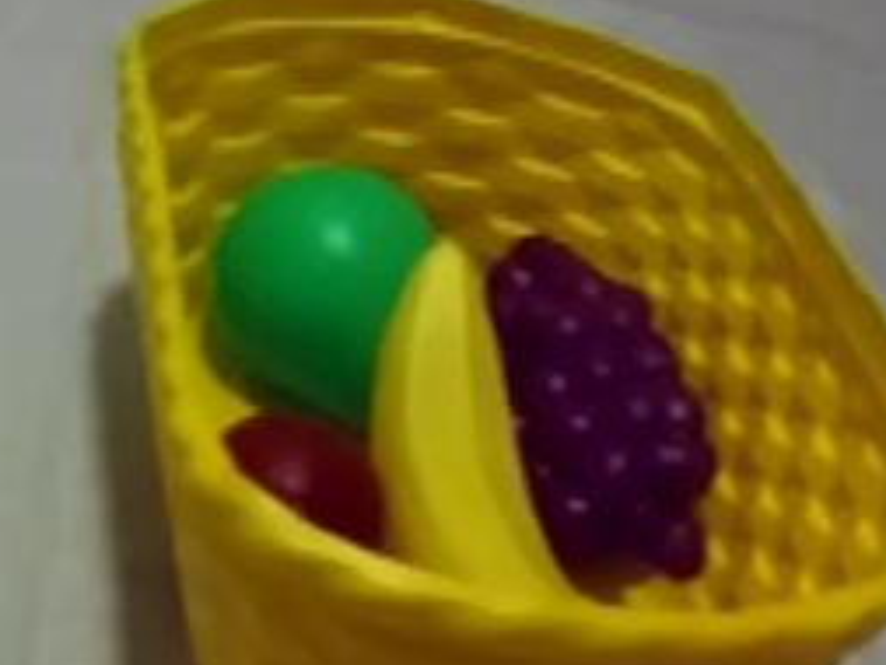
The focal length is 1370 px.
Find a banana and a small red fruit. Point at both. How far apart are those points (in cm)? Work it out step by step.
Banana: pixel (471, 537), depth ≈ 31.1 cm
Small red fruit: pixel (299, 456), depth ≈ 31.7 cm
Difference across the image ≈ 4.3 cm
Depth difference = 31.7 - 31.1 = 0.6 cm
Straight-line distance = sqrt(difference across the image^2 + depth difference^2) = sqrt(4.3^2 + 0.6^2) = 4.3 cm
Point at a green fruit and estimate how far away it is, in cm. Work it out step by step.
Location: (323, 246)
Edge pixels: (273, 385), (351, 168)
Apparent size = sqrt((351 - 273)^2 + (385 - 168)^2) = 231 px
Actual size ≈ 6.3 cm
Distance from the camera = focal length * actual size / apparent size = 1370 * 6.3 / 231 = 37.4 cm
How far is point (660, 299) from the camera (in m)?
0.382
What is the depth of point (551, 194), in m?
0.396
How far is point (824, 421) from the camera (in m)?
0.321
